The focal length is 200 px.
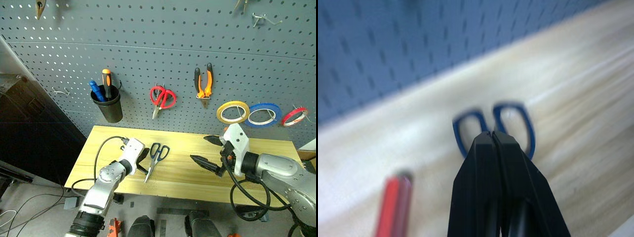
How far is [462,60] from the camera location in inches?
10.23

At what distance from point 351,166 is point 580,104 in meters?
0.269

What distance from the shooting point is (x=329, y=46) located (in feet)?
0.568

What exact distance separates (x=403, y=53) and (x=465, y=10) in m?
0.081

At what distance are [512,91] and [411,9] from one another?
14.2 cm

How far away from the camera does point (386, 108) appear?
24.7cm

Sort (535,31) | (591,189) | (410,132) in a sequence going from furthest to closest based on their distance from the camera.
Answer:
1. (535,31)
2. (410,132)
3. (591,189)

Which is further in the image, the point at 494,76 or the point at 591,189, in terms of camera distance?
the point at 494,76

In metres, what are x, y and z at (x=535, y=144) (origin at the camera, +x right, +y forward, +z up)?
(0.061, 0.204, -0.026)

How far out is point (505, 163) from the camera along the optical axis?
0.070m

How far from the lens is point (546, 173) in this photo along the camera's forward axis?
0.628 feet

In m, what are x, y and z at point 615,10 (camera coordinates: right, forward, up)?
(0.222, 0.307, 0.175)

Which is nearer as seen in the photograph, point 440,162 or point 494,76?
point 440,162

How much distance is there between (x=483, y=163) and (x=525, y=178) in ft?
0.049

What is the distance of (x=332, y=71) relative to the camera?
0.192m

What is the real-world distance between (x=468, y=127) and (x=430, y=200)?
0.086 m

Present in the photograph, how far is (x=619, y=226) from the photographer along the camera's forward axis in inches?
6.52

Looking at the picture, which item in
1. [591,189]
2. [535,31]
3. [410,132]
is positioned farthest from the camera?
[535,31]

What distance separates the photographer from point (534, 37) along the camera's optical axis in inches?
11.23

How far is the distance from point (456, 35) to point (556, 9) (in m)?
0.150

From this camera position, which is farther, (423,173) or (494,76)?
(494,76)

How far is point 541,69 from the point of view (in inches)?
10.11

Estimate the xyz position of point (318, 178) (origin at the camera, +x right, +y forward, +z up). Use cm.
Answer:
(-17.0, 20.7, -6.3)
